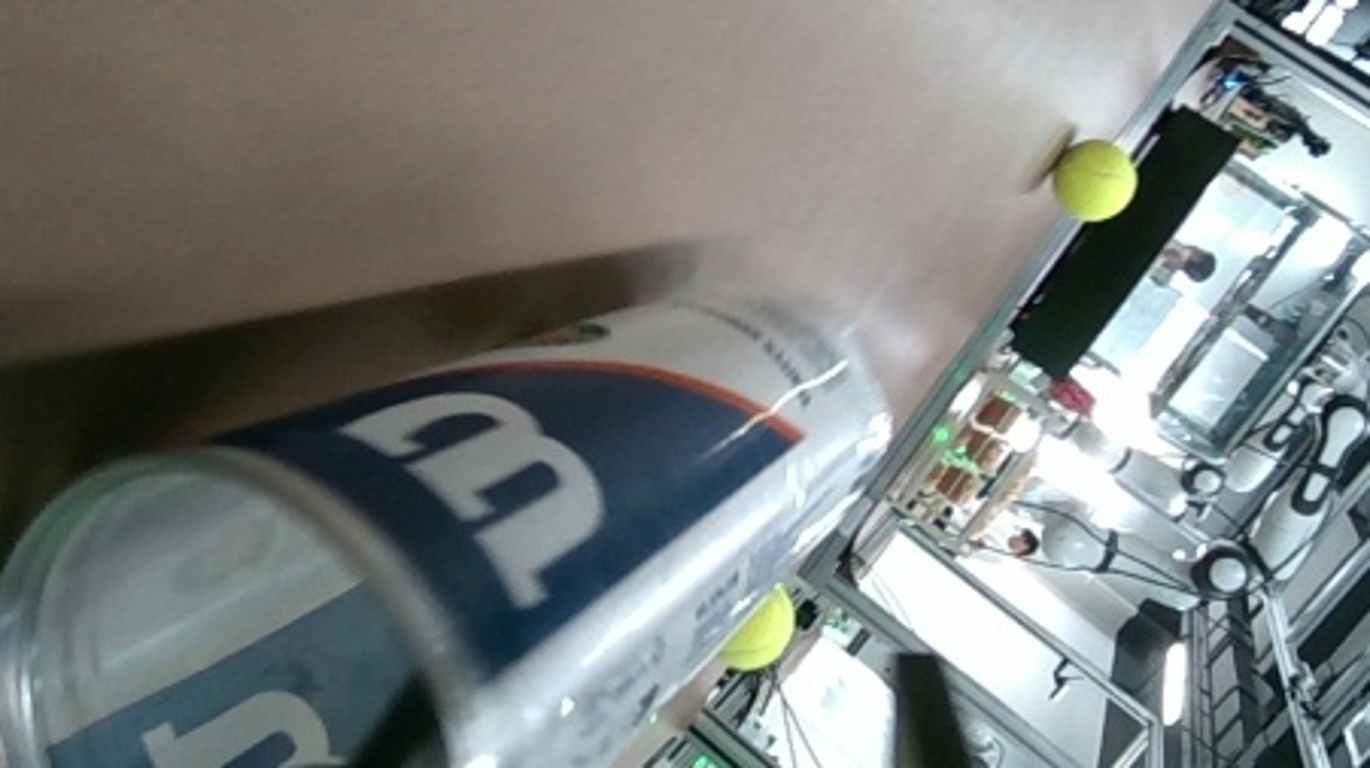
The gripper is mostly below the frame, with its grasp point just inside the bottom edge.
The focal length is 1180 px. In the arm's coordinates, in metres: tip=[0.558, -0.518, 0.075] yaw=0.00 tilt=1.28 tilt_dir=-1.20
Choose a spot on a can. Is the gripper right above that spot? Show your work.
Can: pixel (530, 529)
Going straight down, the gripper lands at: (629, 704)
Error right in the picture ≈ 0.009 m (measured in the arm's xy plane; from this camera angle, the point appears left of the landing spot)
Error up in the picture ≈ 0.026 m
Picture right, in the arm's axes = (cos(yaw), sin(yaw)) = (cos(0.00), sin(0.00)) = (1.000, 0.000)
Picture up, in the arm's axes = (-sin(yaw), cos(yaw)) = (0.000, 1.000)
Move = error right · picture right + error up · picture up = 0.009 · (1.000, 0.000) + 0.026 · (0.000, 1.000) = (0.009, 0.026) m
New position = tip + move = (0.558, -0.518) + (0.009, 0.026) = (0.567, -0.492) m
Length of the move = √(0.009² + 0.026²) = 0.028 m
Lined up (within 0.02 m)? 0.028 ≥ 0.02, so no
